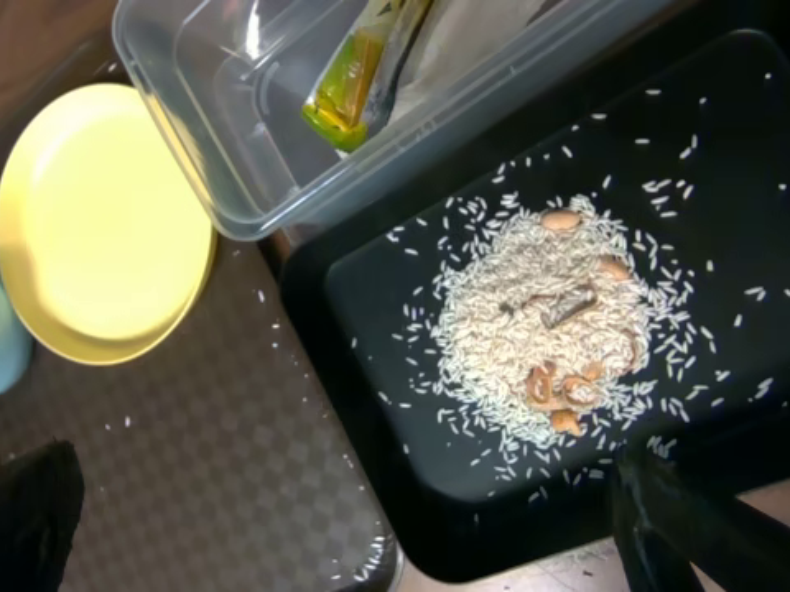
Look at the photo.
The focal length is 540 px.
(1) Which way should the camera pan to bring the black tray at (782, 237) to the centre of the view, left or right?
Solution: right
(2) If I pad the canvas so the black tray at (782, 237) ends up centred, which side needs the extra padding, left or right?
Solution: right
